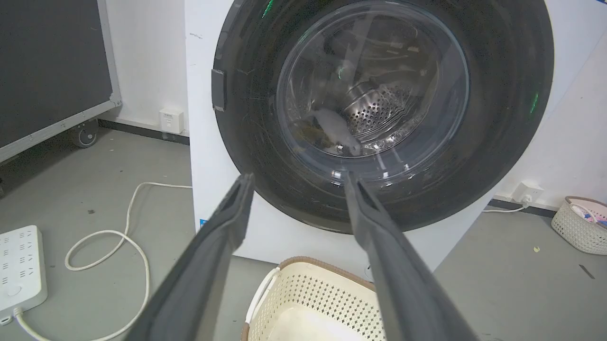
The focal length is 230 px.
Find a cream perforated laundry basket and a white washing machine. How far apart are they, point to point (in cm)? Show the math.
Cream perforated laundry basket: pixel (315, 304), depth ≈ 54.3 cm
White washing machine: pixel (392, 90), depth ≈ 39.9 cm
Gap across the image ≈ 47.6 cm
Depth gap = 54.3 − 39.9 = 14.4 cm
Straight-line distance = √(gap across the image² + depth gap²) = √(47.6² + 14.4²) = 49.7 cm
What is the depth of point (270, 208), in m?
0.515
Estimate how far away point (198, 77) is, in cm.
38.0
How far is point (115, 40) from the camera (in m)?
0.885
